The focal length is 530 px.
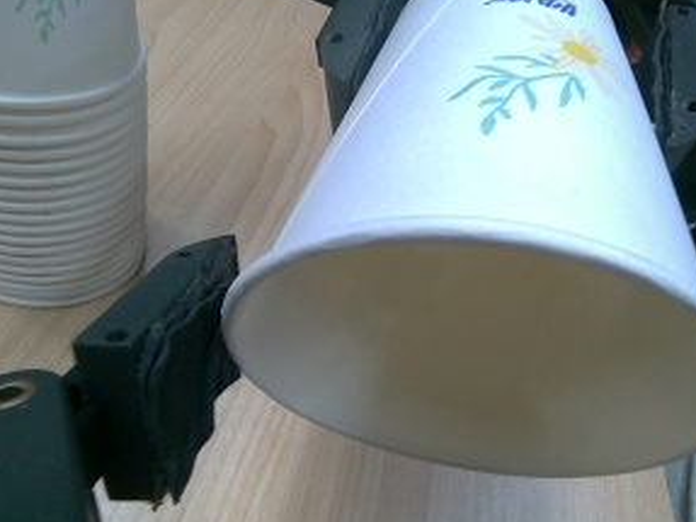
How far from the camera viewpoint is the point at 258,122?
1.096 feet

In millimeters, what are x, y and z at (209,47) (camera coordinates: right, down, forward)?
(-96, -150, 376)

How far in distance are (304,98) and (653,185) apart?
0.33 meters

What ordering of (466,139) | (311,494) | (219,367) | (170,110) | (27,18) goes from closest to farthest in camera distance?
(466,139) < (219,367) < (27,18) < (311,494) < (170,110)

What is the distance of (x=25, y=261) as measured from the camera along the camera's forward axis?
197 millimetres

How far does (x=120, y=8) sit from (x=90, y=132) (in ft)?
0.12

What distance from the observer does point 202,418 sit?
8.2 centimetres

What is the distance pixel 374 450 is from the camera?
211 mm

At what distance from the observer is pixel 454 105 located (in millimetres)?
65

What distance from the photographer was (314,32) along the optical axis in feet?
1.43

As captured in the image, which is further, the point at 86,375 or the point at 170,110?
the point at 170,110

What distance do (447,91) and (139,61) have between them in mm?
140

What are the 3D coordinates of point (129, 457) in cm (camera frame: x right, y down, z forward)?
(-2.9, 2.6, 7.2)

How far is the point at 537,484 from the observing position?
8.62 inches

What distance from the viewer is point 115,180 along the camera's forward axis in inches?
7.50

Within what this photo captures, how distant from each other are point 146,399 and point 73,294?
0.553 feet

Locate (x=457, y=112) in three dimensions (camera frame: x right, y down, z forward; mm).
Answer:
(13, -18, 63)

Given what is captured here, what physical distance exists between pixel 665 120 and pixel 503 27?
0.152 ft

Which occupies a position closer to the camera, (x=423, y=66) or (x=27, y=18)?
(x=423, y=66)

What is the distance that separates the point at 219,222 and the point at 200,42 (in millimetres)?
176

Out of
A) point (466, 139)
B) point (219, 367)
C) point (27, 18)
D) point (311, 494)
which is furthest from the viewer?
point (311, 494)

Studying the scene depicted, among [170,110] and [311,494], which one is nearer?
[311,494]

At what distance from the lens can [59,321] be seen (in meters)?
0.21
